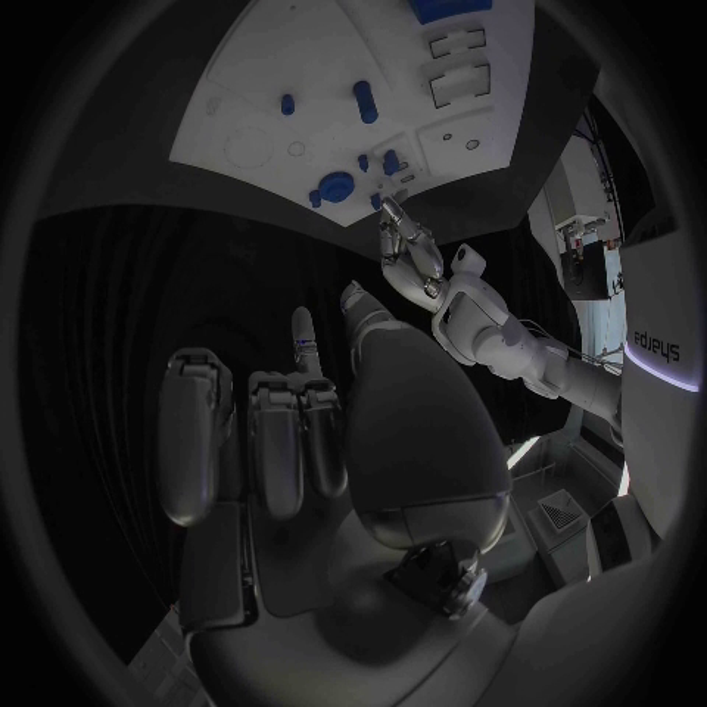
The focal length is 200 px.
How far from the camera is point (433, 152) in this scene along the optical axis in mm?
230

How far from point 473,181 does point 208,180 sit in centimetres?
48.5

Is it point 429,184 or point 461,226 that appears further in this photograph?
point 461,226

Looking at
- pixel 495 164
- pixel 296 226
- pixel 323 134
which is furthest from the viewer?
pixel 296 226

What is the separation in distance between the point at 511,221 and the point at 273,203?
28.51 inches

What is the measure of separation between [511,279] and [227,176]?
4.708 feet

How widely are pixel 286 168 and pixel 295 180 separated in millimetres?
31

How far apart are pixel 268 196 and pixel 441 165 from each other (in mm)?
303

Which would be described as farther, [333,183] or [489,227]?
[489,227]

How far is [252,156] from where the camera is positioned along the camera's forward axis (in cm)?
19.2

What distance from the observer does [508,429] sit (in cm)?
100.7

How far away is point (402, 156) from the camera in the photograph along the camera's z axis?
0.242m

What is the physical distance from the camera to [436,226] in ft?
1.753

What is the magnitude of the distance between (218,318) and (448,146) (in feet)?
2.537

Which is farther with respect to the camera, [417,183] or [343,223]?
[343,223]

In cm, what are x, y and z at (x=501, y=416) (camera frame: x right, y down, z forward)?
(95.8, 32.1, 100.3)

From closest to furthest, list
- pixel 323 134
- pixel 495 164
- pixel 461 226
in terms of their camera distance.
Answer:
pixel 323 134 → pixel 495 164 → pixel 461 226

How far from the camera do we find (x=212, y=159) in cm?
16.9

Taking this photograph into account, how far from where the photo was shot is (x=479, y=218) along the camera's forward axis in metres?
0.476

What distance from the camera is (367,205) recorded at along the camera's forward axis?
1.262ft

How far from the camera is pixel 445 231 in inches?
22.80

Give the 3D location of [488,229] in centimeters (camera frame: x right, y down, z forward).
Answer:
(50.0, -35.5, 55.4)

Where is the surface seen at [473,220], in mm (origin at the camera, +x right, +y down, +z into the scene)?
(386, -328, 490)
